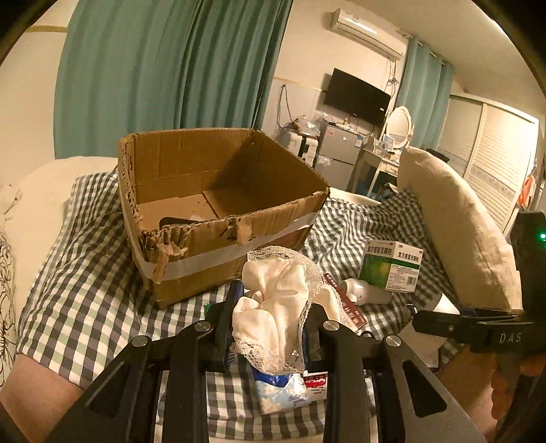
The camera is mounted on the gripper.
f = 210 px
Prompt: Which object has the greater depth, the spot at (292, 291) or the spot at (346, 133)?
Response: spot at (346, 133)

Prompt: What's the range from the camera to the spot at (250, 376) in m? Leave out the unit.
Response: 0.196

Prompt: Please report the distance between the lens and the spot at (292, 106). (in m) Leave out the unit.
Response: 1.830

Prompt: What's the z-distance of the spot at (225, 213) from the camera in m? Leave out the unit.
Response: 0.405

Prompt: Is the spot at (403, 81) more in the foreground than the spot at (353, 273)?
Response: no

Prompt: I want to know how far the spot at (292, 106) is from the spot at (292, 291). (in m) Leave out the unit.
Response: 2.182

Prompt: Give the 3D distance separating the spot at (346, 133) and the spot at (403, 81). (in m) Leave out the unit.
Response: 1.205

